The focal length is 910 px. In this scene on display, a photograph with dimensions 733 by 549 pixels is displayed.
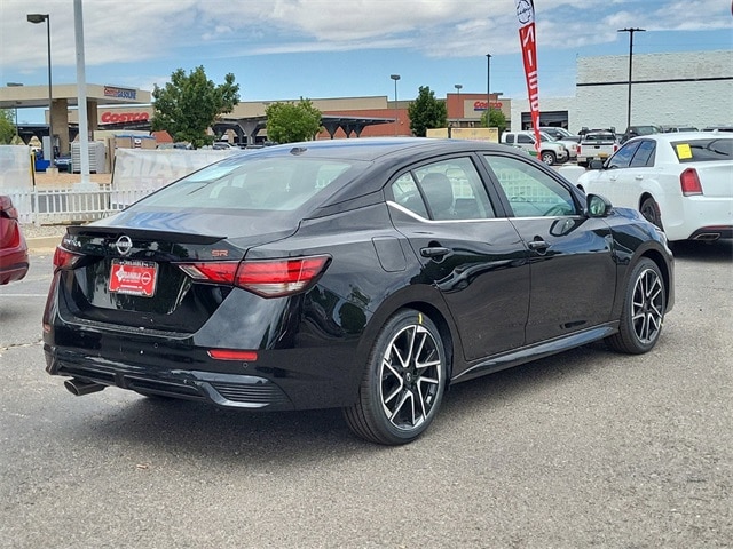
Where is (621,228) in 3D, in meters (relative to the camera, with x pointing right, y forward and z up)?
(1.77, 6.30, 0.32)

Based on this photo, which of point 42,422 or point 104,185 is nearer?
point 42,422

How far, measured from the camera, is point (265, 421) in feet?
16.7

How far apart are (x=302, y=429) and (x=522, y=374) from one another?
1804 mm

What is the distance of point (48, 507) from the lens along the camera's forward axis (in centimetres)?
391

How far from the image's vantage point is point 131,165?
18.6m

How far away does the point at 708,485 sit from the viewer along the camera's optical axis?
409 centimetres

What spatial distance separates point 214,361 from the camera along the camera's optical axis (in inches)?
163

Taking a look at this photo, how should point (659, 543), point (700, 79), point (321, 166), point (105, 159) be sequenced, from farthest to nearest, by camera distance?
point (700, 79), point (105, 159), point (321, 166), point (659, 543)

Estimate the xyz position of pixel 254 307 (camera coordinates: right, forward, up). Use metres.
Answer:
(-0.51, 4.12, -0.15)

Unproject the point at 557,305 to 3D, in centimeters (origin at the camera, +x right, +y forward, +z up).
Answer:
(119, 566, -20)

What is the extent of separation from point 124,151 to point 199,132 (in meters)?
39.6

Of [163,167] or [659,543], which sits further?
[163,167]

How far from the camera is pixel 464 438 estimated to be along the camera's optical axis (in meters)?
4.76

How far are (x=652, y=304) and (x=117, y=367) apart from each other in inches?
155

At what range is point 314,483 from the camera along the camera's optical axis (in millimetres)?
4160

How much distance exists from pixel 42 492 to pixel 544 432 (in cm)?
252

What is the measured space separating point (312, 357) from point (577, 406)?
6.20 feet

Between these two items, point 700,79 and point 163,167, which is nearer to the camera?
point 163,167

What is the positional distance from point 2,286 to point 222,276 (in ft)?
23.5

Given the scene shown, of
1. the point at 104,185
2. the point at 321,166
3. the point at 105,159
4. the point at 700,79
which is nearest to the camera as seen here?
the point at 321,166

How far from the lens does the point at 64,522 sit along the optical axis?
12.3ft

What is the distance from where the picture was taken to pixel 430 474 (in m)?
4.25
